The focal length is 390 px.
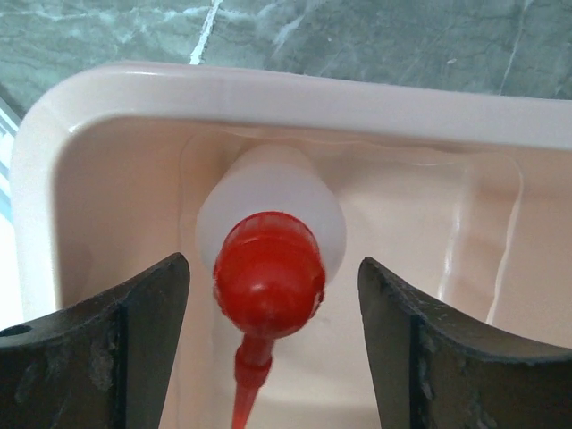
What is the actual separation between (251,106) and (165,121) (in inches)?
0.85

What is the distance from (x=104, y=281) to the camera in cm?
12.5

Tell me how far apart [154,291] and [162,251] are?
0.064 metres

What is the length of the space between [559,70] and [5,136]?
12.81 inches

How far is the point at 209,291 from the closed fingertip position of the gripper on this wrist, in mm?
121

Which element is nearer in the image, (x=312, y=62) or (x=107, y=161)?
(x=107, y=161)

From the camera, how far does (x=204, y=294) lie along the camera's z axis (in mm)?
250

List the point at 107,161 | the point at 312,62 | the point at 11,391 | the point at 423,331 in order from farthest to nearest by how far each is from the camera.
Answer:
the point at 312,62, the point at 107,161, the point at 423,331, the point at 11,391

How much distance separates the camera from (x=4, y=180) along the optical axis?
0.746 ft

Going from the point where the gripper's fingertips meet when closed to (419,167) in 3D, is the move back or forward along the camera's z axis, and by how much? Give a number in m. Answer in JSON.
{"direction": "forward", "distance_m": 0.085}

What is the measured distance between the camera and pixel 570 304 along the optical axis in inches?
6.37

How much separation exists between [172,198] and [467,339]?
5.40 inches

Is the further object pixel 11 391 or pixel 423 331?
pixel 423 331

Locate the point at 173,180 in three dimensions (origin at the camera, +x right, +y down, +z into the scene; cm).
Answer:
(-5.1, -1.6, 17.5)

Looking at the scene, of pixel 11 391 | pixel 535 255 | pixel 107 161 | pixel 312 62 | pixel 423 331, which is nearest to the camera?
pixel 11 391

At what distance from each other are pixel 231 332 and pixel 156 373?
0.156 m

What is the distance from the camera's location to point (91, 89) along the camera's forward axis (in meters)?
0.087

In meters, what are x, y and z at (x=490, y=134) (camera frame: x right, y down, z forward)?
(0.049, -0.019, 0.092)

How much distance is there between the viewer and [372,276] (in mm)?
123

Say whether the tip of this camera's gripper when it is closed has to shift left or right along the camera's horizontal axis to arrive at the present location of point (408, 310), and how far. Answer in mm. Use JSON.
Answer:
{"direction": "right", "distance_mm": 34}

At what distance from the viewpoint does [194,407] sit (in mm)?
267

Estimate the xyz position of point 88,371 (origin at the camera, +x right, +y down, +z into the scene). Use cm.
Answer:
(-3.8, 3.0, 7.4)

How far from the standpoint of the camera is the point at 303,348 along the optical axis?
0.885 ft

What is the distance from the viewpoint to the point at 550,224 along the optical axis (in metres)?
0.175

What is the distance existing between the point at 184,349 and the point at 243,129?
182mm

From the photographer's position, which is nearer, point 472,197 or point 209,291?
point 472,197

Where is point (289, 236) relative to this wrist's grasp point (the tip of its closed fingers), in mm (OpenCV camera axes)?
(6, -12, -43)
